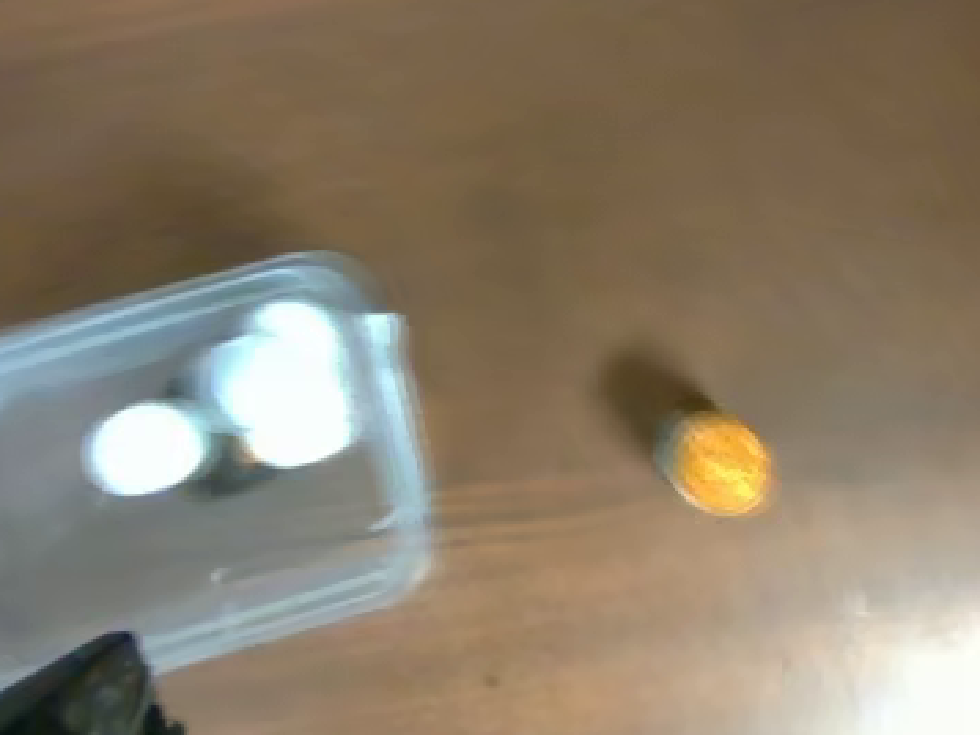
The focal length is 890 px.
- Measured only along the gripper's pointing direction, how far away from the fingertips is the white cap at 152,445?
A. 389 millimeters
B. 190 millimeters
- B.
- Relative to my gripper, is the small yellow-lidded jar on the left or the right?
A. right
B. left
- A.
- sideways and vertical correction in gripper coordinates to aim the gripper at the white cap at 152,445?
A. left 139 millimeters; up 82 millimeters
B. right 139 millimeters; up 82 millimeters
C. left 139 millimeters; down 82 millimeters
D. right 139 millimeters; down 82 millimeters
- C.
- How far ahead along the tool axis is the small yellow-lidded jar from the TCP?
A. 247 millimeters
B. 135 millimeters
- A.
